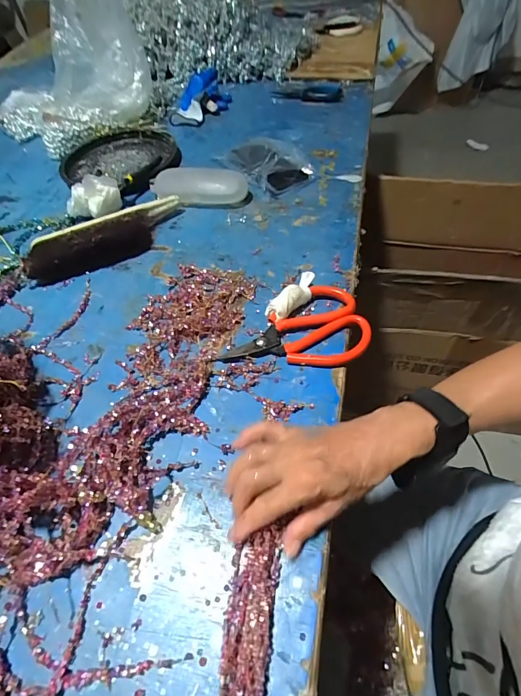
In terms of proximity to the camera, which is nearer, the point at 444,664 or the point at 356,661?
the point at 444,664

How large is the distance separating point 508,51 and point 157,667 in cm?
263.8

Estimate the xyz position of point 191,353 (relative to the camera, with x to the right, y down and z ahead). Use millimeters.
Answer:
(-83, 6, 448)

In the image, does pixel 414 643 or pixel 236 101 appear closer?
pixel 414 643

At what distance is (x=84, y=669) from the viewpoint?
27.9cm

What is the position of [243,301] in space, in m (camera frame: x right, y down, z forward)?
(-0.023, -0.060, 0.490)

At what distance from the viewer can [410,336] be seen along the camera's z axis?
2.794ft

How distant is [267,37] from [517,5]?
4.757 ft

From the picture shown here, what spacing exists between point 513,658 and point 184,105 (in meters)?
1.081

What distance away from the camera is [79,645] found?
0.949ft

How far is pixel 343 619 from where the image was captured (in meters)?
0.797

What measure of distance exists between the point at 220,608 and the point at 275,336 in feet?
0.875

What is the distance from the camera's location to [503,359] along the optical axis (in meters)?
0.354

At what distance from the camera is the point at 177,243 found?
583 millimetres

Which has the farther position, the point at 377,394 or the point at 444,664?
the point at 377,394

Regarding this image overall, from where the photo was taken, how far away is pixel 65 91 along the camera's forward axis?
0.809m

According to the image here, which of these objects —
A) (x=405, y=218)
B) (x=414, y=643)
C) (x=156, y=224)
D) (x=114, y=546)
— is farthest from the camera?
(x=405, y=218)

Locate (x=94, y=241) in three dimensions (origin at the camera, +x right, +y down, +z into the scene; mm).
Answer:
(-235, -150, 529)

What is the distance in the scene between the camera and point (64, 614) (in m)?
0.302

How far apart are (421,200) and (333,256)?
532 millimetres

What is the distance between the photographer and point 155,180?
2.155 ft

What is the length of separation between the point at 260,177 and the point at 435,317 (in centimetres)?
45.6

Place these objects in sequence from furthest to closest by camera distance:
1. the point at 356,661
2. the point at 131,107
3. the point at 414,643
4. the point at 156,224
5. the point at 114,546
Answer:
1. the point at 131,107
2. the point at 356,661
3. the point at 156,224
4. the point at 414,643
5. the point at 114,546
